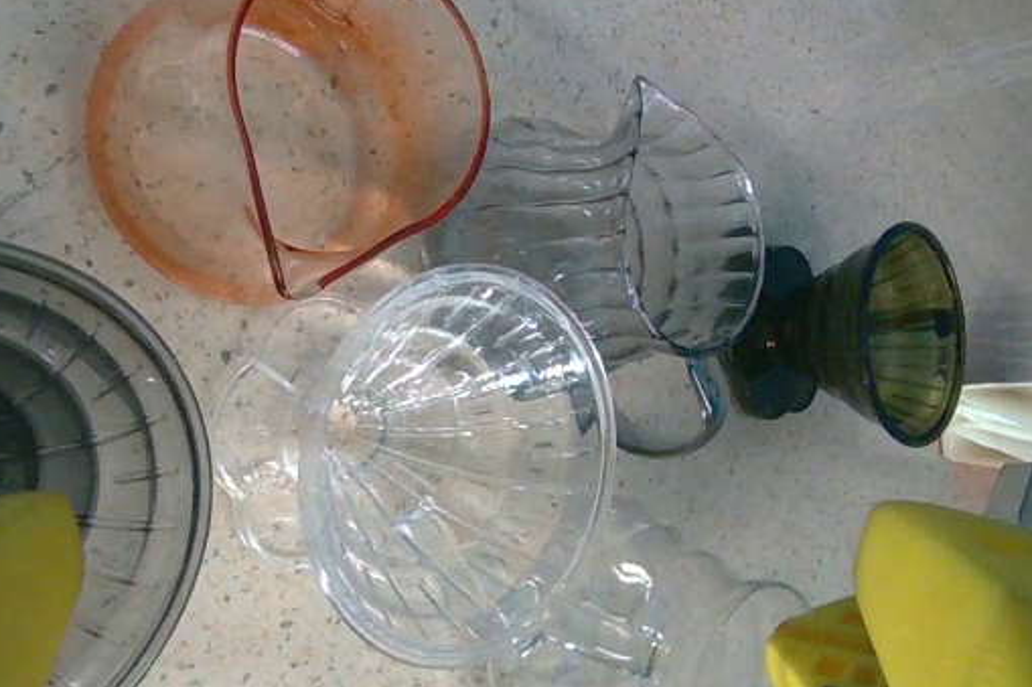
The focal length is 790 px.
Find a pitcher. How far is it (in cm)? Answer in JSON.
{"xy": [288, 118], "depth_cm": 27.6}
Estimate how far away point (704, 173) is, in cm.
28.5
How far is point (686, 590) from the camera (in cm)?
38.5
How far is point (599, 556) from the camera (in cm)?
35.2
